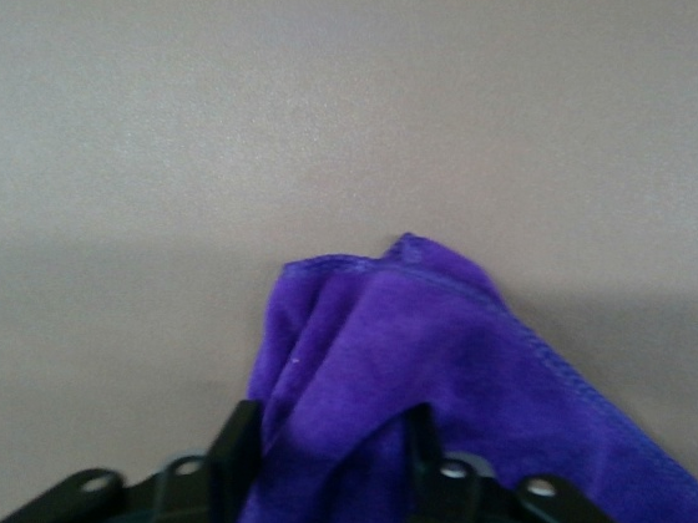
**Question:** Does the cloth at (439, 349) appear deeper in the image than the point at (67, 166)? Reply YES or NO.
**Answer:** NO.

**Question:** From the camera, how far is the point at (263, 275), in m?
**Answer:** 0.179 m.

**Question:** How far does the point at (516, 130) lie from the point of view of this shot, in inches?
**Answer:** 6.4 in or so.

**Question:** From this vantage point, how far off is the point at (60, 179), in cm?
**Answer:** It's about 18.7 cm away.

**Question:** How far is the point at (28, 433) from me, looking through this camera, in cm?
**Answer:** Maybe 19.6 cm.

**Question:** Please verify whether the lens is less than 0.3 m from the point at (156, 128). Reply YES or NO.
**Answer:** YES.

